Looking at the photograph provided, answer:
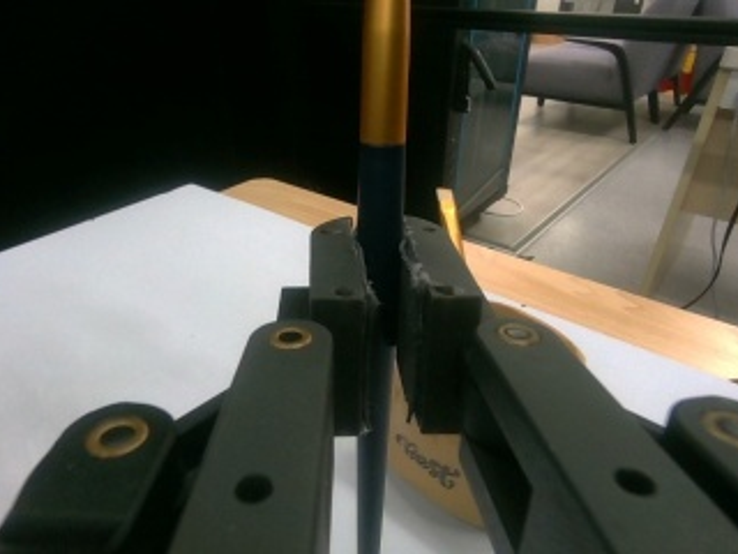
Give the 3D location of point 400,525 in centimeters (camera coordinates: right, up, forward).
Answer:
(1.4, -11.3, 22.8)

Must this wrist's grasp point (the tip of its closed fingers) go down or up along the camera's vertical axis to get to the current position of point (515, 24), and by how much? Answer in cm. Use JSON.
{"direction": "up", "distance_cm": 52.3}

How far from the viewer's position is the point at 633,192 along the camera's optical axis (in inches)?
92.94

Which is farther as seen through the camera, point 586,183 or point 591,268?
point 586,183

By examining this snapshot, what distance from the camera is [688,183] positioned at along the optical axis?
1335 mm

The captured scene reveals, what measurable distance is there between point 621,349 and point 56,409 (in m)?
0.35

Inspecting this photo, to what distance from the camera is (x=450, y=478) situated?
213 mm

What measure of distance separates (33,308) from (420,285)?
1.251 ft

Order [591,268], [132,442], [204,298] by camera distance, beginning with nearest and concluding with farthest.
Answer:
1. [132,442]
2. [204,298]
3. [591,268]

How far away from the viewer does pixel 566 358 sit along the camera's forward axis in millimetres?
71

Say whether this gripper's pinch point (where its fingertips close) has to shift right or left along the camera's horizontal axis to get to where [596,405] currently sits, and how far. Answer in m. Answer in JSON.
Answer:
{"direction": "right", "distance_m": 0.026}

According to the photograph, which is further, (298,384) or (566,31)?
(566,31)

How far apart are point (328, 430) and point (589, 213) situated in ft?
7.62

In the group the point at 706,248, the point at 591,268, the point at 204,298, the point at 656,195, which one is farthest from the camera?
the point at 656,195

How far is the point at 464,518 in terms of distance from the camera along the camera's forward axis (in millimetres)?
224

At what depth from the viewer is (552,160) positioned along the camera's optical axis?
2745 millimetres

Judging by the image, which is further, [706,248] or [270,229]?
[706,248]

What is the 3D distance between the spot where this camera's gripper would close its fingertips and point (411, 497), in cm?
16.2

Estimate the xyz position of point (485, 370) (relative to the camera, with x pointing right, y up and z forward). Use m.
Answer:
(0.017, -0.013, 0.073)

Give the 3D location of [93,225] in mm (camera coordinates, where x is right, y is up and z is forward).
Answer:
(-273, 51, 480)

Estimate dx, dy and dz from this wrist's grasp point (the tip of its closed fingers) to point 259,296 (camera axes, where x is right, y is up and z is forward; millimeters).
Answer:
(-86, -9, 269)

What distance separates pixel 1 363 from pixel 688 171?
4.948 feet

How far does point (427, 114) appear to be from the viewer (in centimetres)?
142.7

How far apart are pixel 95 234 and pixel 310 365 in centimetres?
47.3

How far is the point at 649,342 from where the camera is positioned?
0.38m

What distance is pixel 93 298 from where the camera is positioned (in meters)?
0.38

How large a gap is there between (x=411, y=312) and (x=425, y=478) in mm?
161
